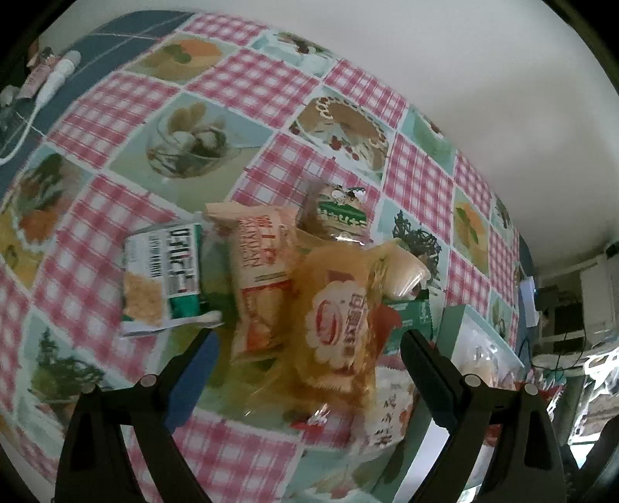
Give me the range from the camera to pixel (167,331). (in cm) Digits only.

13.4

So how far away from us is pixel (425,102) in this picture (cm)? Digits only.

30.2

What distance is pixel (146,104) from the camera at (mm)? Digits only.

156

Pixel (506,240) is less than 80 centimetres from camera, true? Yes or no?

Yes

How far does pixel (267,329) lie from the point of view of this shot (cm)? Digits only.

13.2

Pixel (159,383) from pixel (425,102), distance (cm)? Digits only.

47.7

